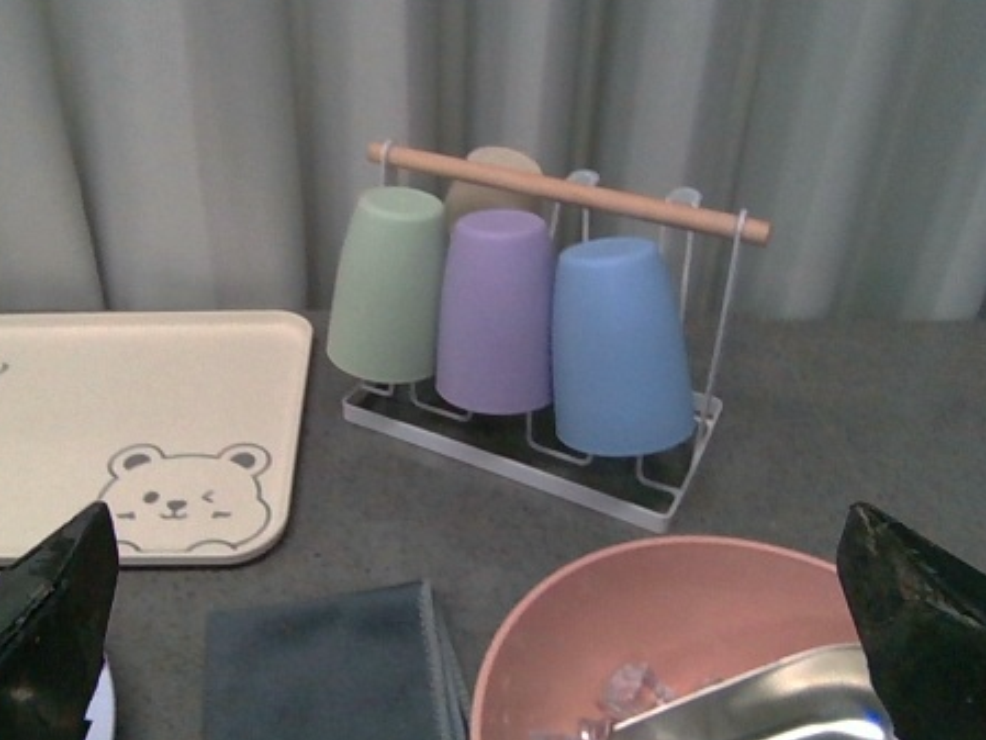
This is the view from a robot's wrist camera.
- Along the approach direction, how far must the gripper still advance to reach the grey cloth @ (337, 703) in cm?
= 18.9
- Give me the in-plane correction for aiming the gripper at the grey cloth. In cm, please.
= left by 3.3, then down by 28.5
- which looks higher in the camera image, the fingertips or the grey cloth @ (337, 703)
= the fingertips
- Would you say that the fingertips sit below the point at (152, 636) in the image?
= no
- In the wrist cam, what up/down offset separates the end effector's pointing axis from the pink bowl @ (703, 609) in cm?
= down by 22.4
